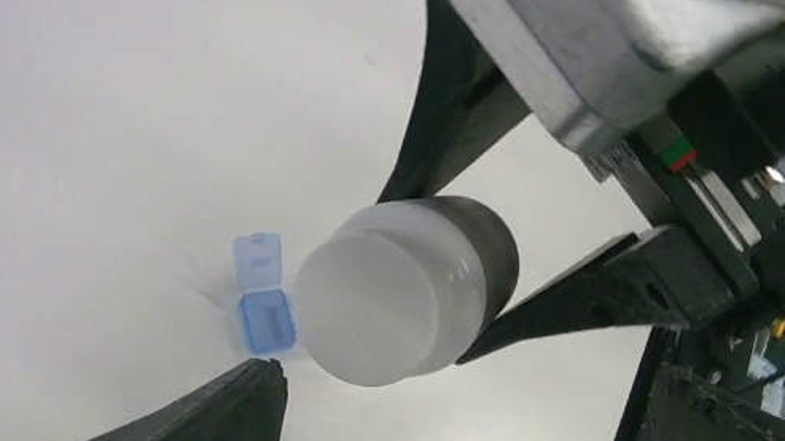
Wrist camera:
- fingertip approach offset of the bottle located at column 395, row 295: 1.6 cm.
